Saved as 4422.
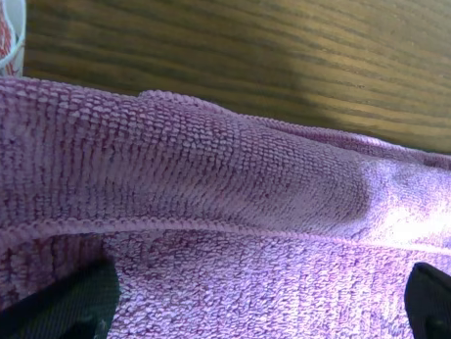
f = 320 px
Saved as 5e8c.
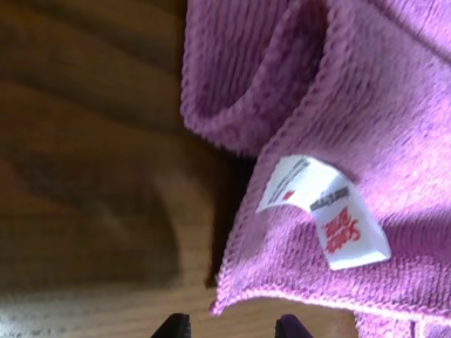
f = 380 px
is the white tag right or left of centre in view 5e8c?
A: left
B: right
B: right
